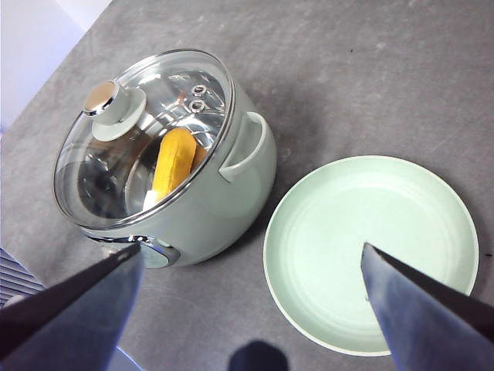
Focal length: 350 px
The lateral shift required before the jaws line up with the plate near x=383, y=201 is 14 centimeters right.
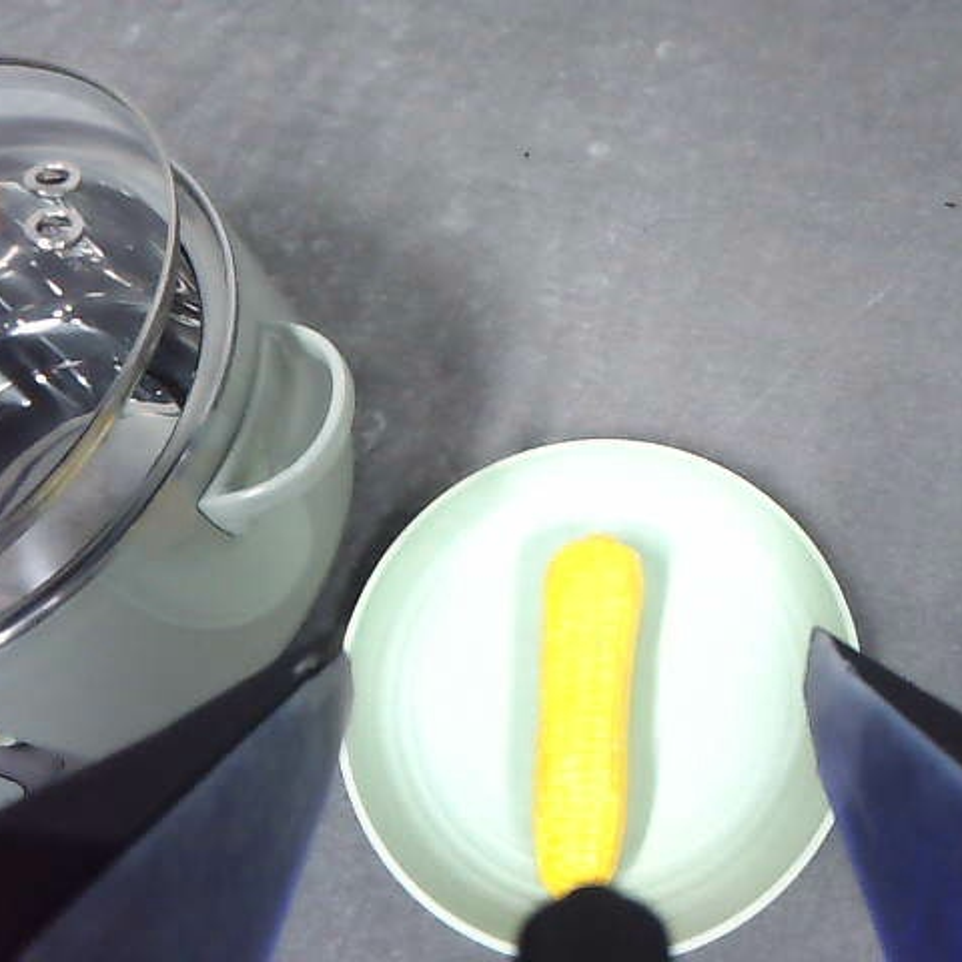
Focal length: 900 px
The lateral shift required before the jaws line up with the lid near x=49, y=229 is 22 centimeters left.
